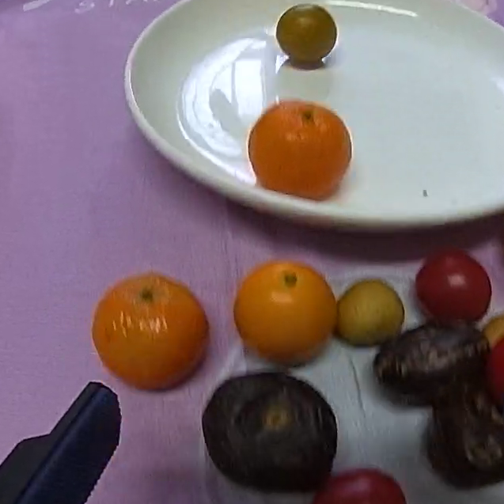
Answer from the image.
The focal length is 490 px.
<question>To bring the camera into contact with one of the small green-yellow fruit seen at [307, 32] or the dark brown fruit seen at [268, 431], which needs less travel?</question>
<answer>The dark brown fruit.</answer>
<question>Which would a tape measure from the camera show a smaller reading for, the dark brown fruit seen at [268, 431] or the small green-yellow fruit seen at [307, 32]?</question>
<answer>The dark brown fruit.</answer>
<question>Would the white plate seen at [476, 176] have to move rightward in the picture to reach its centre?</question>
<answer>No.</answer>
